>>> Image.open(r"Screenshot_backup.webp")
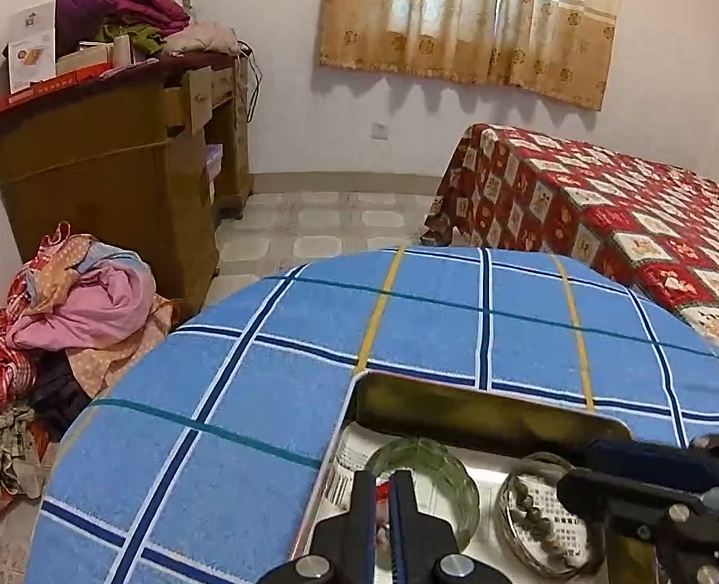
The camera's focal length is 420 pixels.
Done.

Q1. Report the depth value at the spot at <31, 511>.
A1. 64.8 centimeters

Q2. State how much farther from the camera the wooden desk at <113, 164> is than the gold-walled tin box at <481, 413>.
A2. 71.2 centimeters

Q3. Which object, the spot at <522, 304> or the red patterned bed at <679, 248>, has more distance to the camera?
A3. The red patterned bed at <679, 248>

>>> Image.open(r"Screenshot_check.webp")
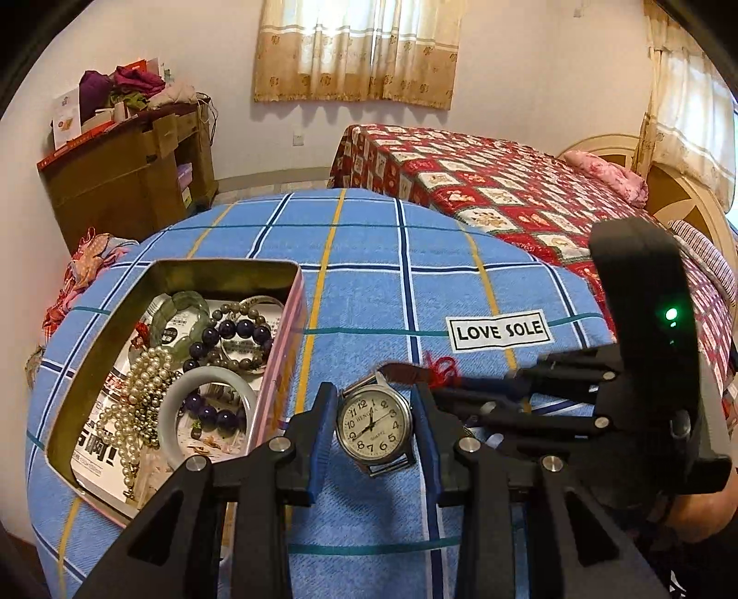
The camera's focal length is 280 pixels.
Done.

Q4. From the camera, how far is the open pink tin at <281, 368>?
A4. 15.4 centimeters

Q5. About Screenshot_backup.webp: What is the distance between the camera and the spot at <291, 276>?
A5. 34.3 centimeters

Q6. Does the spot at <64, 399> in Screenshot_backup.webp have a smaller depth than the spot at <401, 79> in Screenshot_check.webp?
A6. Yes

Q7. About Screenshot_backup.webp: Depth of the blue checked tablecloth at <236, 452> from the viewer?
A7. 20.0 centimeters

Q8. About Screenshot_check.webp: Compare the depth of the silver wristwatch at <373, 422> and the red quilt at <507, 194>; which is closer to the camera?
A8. The silver wristwatch

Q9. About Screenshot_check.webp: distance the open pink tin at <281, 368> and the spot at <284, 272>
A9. 8.2 centimeters

